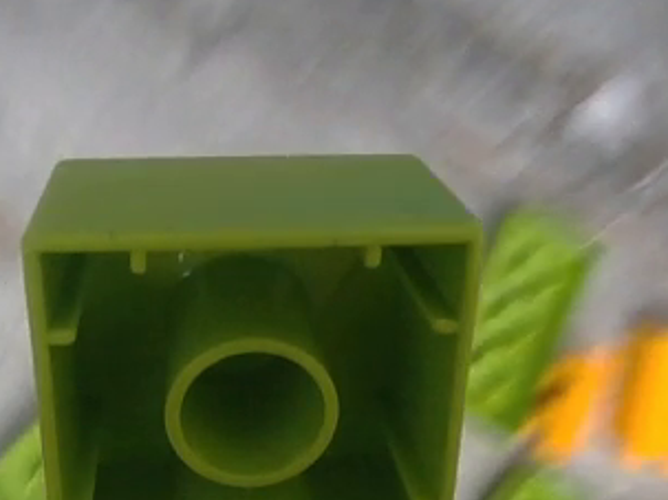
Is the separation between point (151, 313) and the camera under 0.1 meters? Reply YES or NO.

YES

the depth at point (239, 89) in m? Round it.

0.24

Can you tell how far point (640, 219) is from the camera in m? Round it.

0.29

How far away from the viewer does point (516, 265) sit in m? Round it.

0.26

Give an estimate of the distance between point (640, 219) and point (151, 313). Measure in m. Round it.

0.25

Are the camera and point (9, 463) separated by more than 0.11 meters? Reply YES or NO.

YES

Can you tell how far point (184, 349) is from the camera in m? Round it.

0.07

